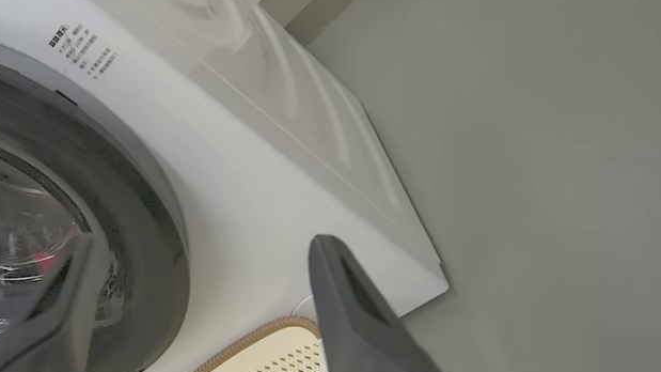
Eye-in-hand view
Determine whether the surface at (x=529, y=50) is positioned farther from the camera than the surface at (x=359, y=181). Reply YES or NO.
YES.
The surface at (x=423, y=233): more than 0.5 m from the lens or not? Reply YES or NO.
YES.
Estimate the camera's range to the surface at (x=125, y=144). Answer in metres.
0.404 m.
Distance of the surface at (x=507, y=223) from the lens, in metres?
0.675 m.
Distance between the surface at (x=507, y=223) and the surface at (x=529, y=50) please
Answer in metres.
0.278 m.
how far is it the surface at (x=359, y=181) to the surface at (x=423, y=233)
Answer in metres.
0.123 m.
